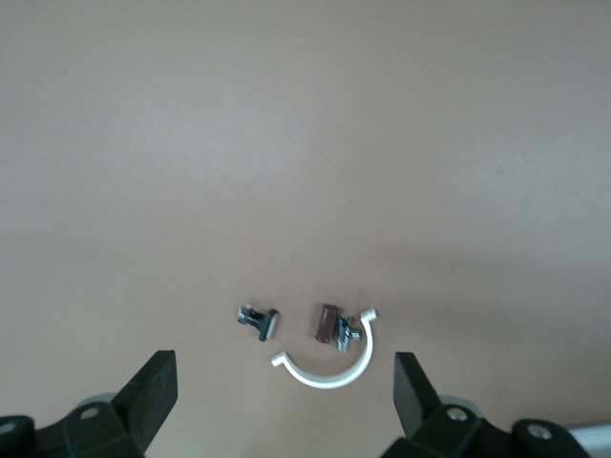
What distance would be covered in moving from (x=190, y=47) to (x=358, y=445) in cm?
74.7

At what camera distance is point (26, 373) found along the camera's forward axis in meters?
0.687

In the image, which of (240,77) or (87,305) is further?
(87,305)

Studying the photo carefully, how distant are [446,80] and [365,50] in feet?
0.452

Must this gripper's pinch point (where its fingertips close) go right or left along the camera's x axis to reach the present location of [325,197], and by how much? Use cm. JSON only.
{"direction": "right", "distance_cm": 3.8}

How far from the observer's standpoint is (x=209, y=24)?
1.954 ft

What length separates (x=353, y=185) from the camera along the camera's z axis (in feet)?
2.009

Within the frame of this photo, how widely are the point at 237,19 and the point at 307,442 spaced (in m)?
0.738

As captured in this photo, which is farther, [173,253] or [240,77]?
[173,253]

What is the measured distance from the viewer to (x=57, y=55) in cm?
61.6

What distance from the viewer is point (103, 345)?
67.2 cm

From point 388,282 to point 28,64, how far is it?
71.2 centimetres

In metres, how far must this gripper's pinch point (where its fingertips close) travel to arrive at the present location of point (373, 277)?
0.479

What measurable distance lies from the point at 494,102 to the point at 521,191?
14.9cm

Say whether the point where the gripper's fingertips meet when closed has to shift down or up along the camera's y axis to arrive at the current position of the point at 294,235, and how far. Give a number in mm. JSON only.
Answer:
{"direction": "up", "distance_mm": 59}

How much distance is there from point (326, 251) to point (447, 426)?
52.7cm

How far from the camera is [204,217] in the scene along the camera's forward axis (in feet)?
2.078

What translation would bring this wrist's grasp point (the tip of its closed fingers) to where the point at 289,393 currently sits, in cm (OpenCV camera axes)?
(-2.3, 22.6, 49.7)

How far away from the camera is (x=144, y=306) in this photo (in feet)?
2.162

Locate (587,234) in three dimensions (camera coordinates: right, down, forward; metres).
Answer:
(0.456, 0.002, 0.599)

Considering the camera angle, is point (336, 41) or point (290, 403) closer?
point (336, 41)

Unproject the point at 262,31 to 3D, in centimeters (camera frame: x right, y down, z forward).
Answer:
(-7.5, -32.4, 59.2)

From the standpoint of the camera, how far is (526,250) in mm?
607

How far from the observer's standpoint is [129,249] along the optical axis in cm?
64.8

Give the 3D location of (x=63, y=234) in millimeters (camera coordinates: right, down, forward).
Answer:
(-435, 2, 652)
